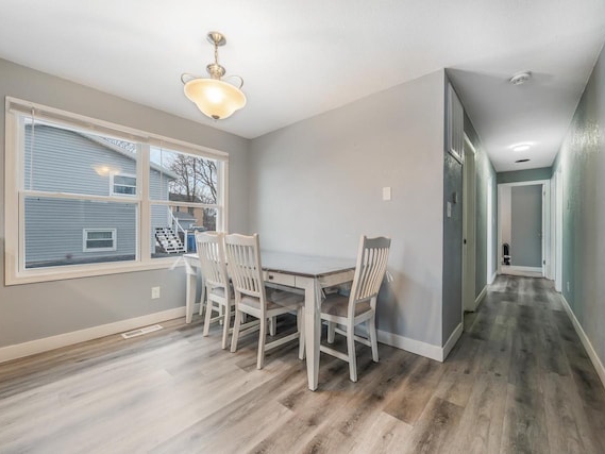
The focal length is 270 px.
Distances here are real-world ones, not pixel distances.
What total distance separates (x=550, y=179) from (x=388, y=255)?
511 centimetres

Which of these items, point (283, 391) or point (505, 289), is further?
point (505, 289)

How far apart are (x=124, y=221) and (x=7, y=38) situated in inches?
60.9

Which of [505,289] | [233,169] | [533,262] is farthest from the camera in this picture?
[533,262]

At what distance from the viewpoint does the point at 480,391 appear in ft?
5.71

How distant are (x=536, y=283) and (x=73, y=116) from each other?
23.5ft

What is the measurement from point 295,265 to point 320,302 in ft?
1.43

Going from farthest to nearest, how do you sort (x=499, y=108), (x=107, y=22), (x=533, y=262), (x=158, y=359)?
(x=533, y=262) > (x=499, y=108) > (x=158, y=359) > (x=107, y=22)

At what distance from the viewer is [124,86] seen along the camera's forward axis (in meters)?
2.47

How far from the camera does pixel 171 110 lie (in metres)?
2.93

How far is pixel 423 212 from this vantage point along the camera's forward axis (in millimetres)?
2238

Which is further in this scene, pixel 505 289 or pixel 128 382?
pixel 505 289

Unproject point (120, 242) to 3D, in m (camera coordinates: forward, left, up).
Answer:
(2.74, 1.83, -0.16)

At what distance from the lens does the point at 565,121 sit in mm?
3062

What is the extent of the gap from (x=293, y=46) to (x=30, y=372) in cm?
295

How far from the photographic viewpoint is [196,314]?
3145 millimetres

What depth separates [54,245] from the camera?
2376 millimetres

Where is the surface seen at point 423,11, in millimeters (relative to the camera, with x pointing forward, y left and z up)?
(1567, -699, 1244)

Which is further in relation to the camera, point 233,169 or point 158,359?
point 233,169

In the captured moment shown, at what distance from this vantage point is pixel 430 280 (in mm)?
2211

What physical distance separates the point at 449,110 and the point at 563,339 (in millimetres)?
2394

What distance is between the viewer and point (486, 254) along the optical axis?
446 cm

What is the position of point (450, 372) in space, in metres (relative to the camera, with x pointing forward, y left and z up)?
(1.97, -1.07, -1.06)
